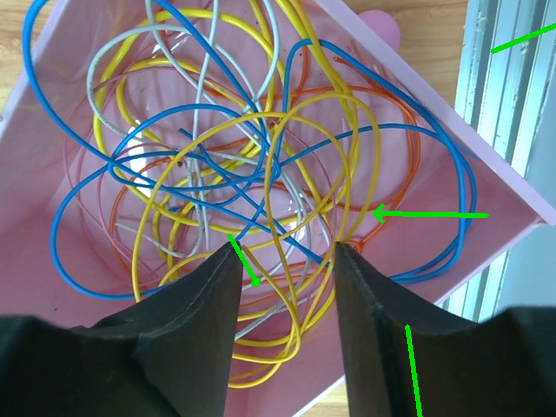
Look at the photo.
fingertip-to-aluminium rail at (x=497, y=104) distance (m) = 0.159
